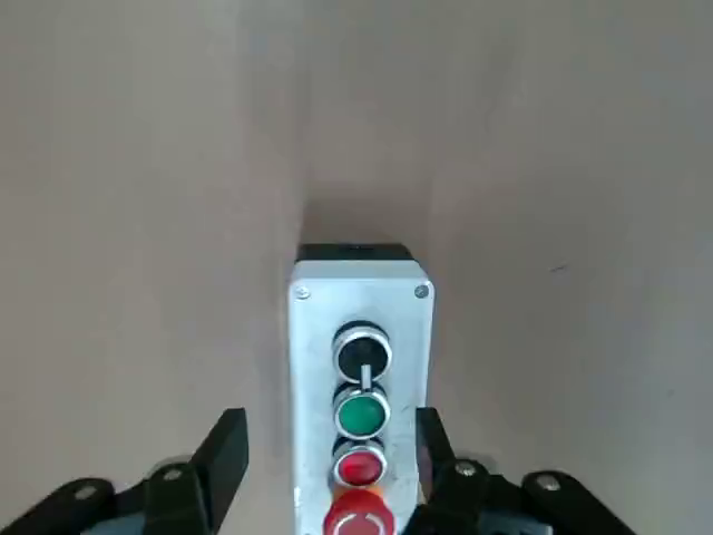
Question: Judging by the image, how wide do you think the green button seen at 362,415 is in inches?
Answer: 1 in

